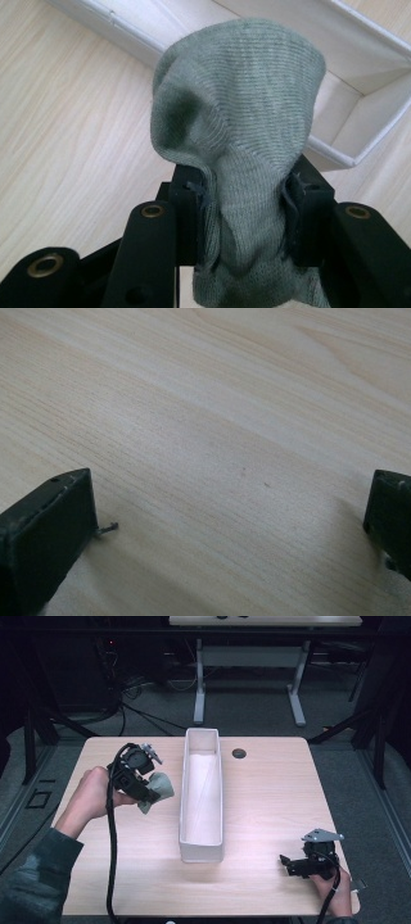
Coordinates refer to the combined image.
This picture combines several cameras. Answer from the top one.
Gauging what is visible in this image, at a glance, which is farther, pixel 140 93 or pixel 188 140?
pixel 140 93

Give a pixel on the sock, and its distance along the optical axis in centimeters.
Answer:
[238,128], 8.6 centimeters

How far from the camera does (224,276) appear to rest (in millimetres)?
92

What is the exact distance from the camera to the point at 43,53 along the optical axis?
13.27 inches

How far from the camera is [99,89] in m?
0.326

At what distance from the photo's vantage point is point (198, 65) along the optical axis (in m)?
0.083

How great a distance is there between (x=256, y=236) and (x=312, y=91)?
0.164 ft

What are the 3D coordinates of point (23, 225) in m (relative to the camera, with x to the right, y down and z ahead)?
(-0.206, 0.081, 0.321)

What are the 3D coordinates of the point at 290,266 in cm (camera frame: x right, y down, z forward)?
(2.7, 3.6, 8.7)

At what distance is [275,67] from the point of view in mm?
82

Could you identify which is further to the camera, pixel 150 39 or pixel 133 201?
pixel 133 201

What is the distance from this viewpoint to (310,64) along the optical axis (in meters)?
0.086

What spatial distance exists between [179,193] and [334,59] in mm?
252

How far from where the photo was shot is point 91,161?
1.051ft

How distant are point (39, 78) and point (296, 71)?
1.123 feet

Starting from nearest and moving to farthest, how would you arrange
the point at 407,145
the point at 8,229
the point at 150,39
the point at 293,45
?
1. the point at 293,45
2. the point at 150,39
3. the point at 407,145
4. the point at 8,229

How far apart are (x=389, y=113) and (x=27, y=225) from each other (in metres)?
0.375

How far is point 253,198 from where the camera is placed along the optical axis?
0.086 m
